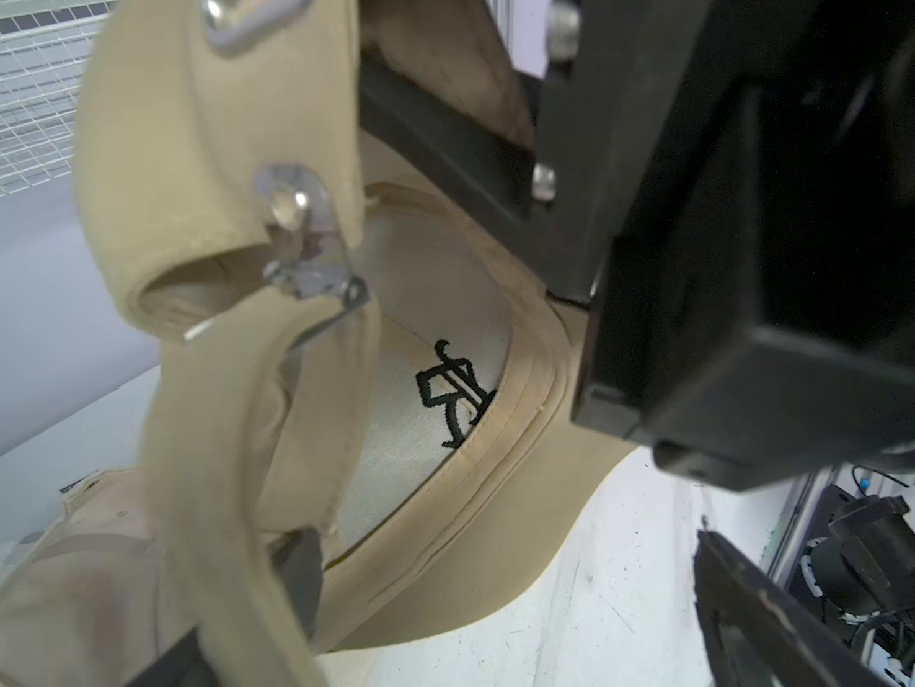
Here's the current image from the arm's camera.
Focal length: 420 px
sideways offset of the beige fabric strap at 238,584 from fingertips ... Left: 4.0 centimetres
